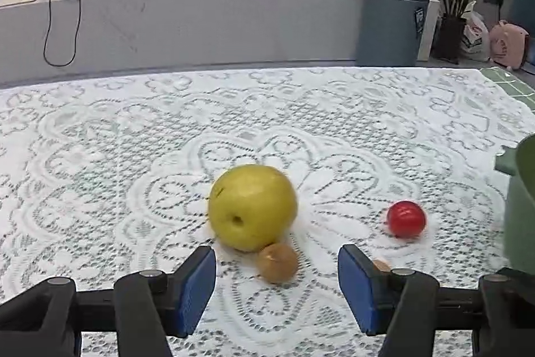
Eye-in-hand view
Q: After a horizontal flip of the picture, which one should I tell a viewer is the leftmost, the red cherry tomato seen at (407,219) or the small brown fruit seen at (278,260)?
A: The red cherry tomato.
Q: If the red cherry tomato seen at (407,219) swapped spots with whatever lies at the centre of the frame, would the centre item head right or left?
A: Right.
